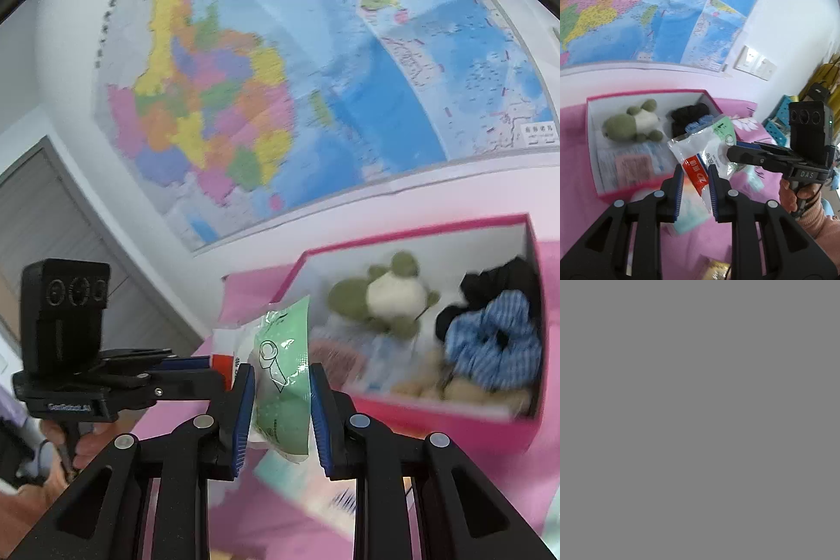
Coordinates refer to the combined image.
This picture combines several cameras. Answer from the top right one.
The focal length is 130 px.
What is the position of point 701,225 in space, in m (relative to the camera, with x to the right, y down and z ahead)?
(0.004, 0.167, 0.220)

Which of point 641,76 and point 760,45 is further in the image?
point 760,45

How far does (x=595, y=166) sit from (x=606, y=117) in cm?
11.7

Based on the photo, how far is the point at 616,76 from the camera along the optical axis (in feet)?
0.719

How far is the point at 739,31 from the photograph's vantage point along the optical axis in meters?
0.253

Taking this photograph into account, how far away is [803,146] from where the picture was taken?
0.154m

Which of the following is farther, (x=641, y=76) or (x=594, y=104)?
(x=641, y=76)

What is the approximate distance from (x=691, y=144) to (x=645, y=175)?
0.429 feet

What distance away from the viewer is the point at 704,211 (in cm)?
18.9

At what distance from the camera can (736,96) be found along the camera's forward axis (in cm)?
49.0

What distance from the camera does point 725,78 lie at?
386 millimetres

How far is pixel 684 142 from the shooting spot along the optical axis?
135 millimetres

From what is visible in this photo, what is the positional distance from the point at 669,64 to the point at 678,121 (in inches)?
5.50

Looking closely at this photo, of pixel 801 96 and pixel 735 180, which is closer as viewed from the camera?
pixel 735 180

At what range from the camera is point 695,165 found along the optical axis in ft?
0.408

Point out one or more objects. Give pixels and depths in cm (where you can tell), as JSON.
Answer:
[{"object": "yellow carton", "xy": [718, 269]}, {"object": "teal basket", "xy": [774, 128], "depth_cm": 82.2}, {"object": "black scrunchie", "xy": [688, 114], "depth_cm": 32.4}, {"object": "soft plastic packet", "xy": [712, 146], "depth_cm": 13.8}, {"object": "blurred pastel tissue pack", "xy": [692, 213], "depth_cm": 18.0}, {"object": "open pink box", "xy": [645, 92], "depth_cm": 23.7}]

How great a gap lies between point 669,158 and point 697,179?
16.3 centimetres

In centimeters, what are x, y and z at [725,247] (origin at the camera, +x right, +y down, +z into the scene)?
(5.4, 22.0, 20.2)
